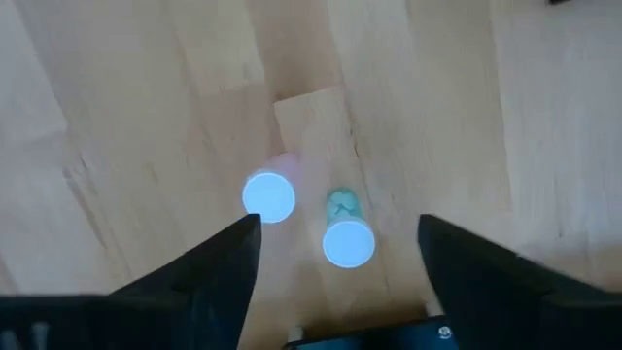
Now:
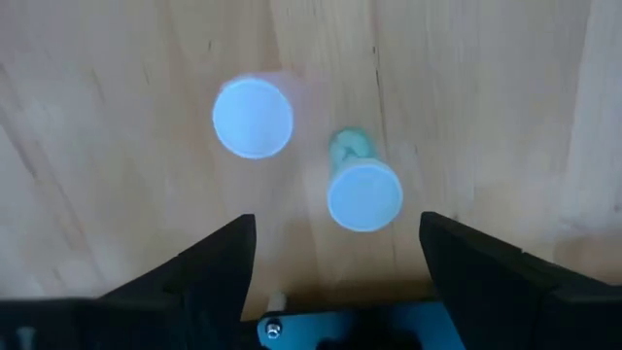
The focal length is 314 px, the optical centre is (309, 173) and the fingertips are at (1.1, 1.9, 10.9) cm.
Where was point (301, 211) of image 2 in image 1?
[307, 255]
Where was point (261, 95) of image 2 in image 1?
[273, 183]
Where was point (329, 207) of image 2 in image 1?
[325, 251]
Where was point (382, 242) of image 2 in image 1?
[376, 275]
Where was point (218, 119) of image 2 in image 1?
[246, 200]
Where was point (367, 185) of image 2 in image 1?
[349, 234]
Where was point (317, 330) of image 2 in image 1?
out of view
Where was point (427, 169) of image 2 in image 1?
[402, 213]
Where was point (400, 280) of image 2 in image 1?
[396, 309]
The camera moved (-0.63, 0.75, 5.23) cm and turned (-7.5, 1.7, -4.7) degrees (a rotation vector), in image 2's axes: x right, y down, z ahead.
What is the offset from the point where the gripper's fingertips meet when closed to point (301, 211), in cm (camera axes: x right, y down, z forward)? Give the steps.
In image 1: (307, 255)
Lens distortion: small
With the camera's turn undone = (307, 255) rotated by (7.5, -1.7, 4.7) degrees = (293, 212)
Parallax in x = 293 - 301 = -8 px, too small to triangulate
Depth ≈ 18.2 cm
Right of the camera = (x - centre x) * depth / focal length = (301 - 309) * 18.2 / 314 = -0.5 cm
Down from the camera = (y - centre y) * depth / focal length = (211 - 173) * 18.2 / 314 = 2.2 cm
From the fingertips = (right, down, depth) - fingertips = (-0.5, 2.2, 18.2) - (1.1, 1.9, 10.9) = (-1.6, 0.3, 7.3) cm
Between the fingers? no
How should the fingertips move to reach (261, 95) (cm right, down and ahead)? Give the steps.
In image 1: (273, 183)
Lens distortion: small
With the camera's turn undone = (273, 183) rotated by (7.5, -1.7, 4.7) degrees = (264, 138)
Parallax in y = 138 - 95 = 43 px
Pixels from centre = 138 - 173 = -35 px
Depth = (focal length * move down - pixels from centre * move ahead) / parallax = (314 * 0.75 - (-35) * 5.23) / 43 = (235.5 - (-183.05)) / 43 = 418.55 / 43 = 9.7 cm
Right of the camera = (x - centre x) * depth / focal length = (261 - 309) * 9.7 / 314 = -1.5 cm
Down from the camera = (y - centre y) * depth / focal length = (95 - 173) * 9.7 / 314 = -2.4 cm
From the fingertips = (right, down, depth) - fingertips = (-1.5, -2.4, 9.7) - (1.1, 1.9, 10.9) = (-2.6, -4.3, -1.2) cm
Between the fingers? no
